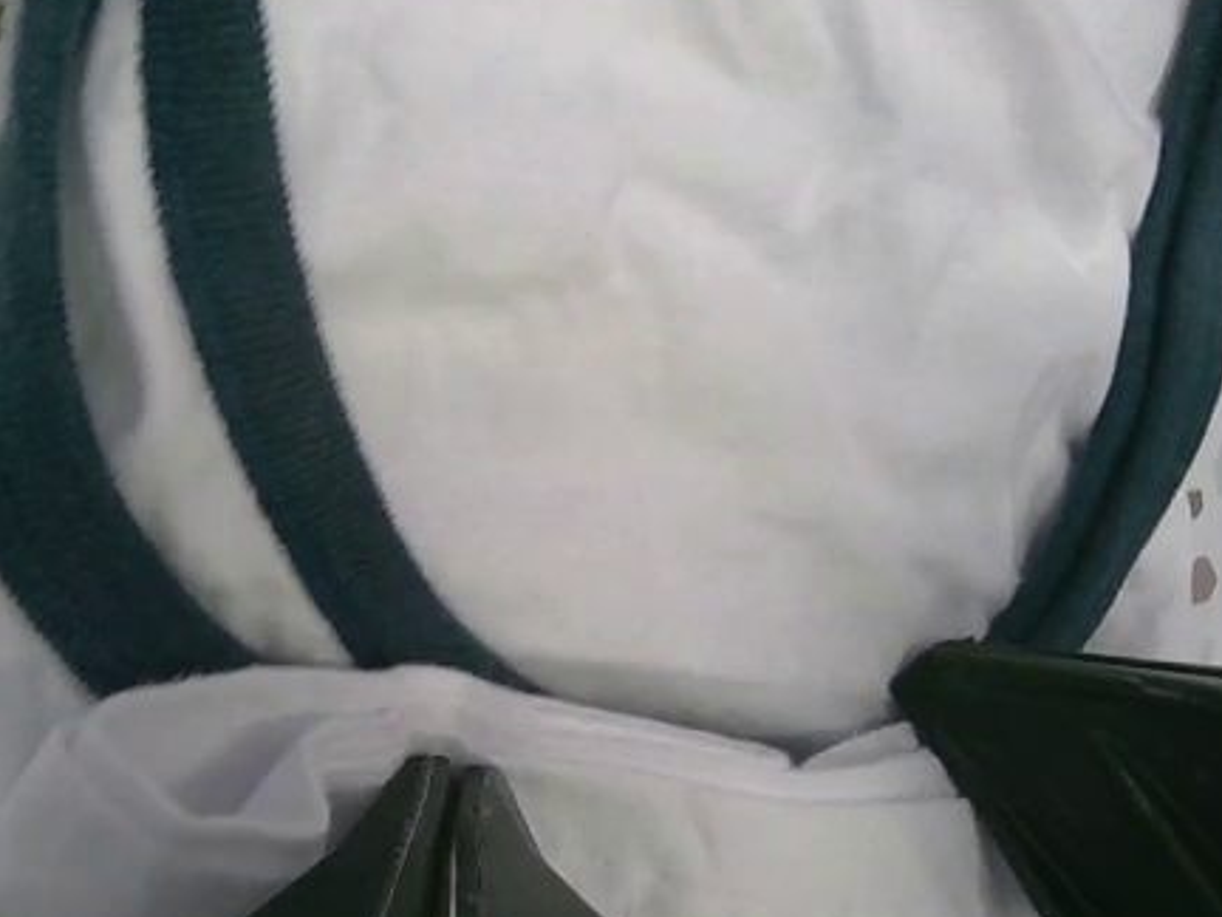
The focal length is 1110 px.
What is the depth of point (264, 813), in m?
0.126
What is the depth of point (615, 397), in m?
0.163
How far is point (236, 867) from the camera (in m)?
0.121
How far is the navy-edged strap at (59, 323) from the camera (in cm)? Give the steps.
Actual size ≈ 6.9 cm
Opposite edges: (14, 62), (124, 689)
Size in the image = √((124 - 14)² + (689 - 62)²) = 637 px
Distance = focal length × actual size / size in the image = 1110 × 6.9 / 637 = 12.0 cm
